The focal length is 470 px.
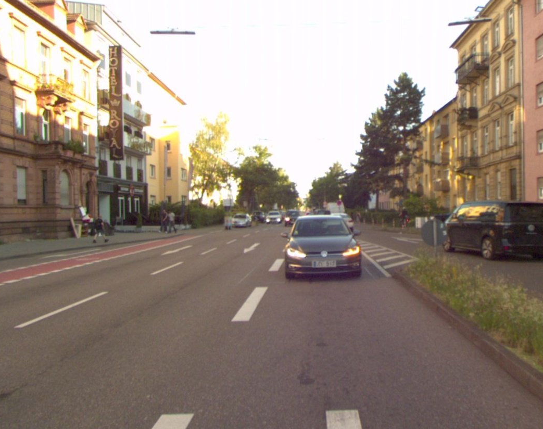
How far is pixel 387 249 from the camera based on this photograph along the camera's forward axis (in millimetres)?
19053

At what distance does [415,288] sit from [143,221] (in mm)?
32987

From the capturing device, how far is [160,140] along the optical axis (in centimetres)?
5158

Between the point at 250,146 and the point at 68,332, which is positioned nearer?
the point at 68,332

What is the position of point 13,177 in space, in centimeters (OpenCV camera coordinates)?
(-1349, -191, 2651)

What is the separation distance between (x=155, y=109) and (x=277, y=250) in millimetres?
34301

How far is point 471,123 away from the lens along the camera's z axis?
38.1m

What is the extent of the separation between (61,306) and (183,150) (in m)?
45.8

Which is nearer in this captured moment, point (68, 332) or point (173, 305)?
point (68, 332)

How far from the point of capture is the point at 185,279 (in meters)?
12.5

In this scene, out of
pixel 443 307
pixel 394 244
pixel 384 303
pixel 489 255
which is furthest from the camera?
pixel 394 244

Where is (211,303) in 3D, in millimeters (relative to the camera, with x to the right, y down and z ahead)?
(-1089, 1676, 9059)

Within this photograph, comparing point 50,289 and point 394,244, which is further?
point 394,244

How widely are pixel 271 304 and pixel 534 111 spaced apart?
26936 millimetres

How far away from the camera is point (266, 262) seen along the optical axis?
1576 centimetres

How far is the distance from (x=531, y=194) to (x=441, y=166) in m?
20.5

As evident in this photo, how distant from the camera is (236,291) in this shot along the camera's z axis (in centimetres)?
1026

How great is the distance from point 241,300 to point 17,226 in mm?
21653

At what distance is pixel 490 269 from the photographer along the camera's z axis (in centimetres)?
1255

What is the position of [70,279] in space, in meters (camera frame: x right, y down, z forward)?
(-5.39, 1.78, 13.45)

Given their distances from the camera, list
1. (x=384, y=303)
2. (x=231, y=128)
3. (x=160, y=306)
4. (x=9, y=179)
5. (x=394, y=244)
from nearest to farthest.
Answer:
(x=384, y=303) < (x=160, y=306) < (x=394, y=244) < (x=9, y=179) < (x=231, y=128)

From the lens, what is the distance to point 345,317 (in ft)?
23.9

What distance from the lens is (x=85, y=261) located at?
1862 cm
